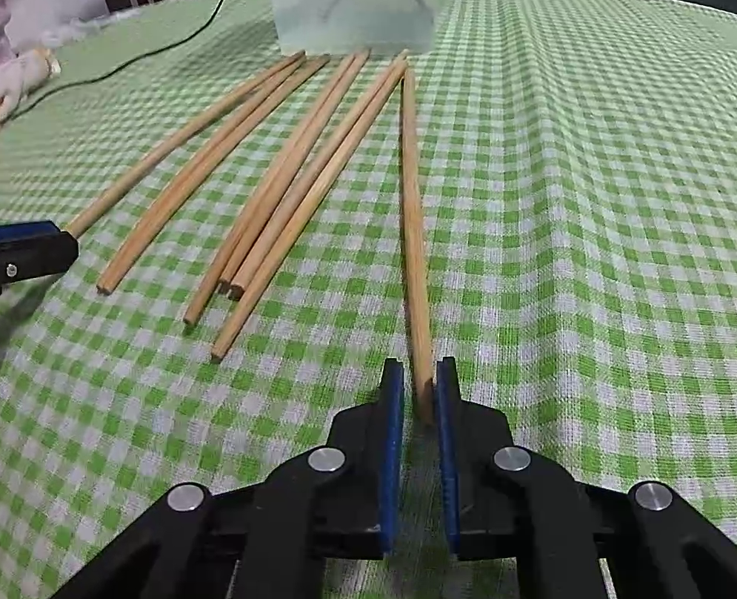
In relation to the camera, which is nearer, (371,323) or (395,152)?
(371,323)

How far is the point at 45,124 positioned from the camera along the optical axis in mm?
318

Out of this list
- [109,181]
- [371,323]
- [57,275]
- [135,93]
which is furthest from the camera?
[135,93]

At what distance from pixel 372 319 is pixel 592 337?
0.231 ft

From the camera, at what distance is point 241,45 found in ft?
1.19

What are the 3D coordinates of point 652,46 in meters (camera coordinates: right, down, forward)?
(0.257, -0.230, 0.311)

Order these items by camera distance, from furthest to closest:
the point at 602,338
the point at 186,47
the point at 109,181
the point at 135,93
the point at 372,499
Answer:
the point at 186,47 → the point at 135,93 → the point at 109,181 → the point at 602,338 → the point at 372,499

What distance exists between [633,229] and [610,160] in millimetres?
54

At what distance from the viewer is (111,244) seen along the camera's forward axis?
0.622ft

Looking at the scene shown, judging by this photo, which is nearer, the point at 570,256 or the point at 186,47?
the point at 570,256

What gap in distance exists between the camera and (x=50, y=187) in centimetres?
23.8

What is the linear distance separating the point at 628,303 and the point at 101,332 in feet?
0.64

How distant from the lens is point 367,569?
0.321ft

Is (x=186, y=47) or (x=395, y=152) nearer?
(x=395, y=152)

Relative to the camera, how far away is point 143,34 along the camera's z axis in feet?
1.56

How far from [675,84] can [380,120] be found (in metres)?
0.23

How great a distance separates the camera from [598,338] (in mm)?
128

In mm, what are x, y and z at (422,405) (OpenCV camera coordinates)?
(15, 30, 127)

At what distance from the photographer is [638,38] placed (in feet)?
1.07

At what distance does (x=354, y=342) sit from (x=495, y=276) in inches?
2.17

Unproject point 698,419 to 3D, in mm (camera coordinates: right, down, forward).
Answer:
(98, 40, 108)

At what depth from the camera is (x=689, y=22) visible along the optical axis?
384 mm

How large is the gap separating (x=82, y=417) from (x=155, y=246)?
3.29 inches
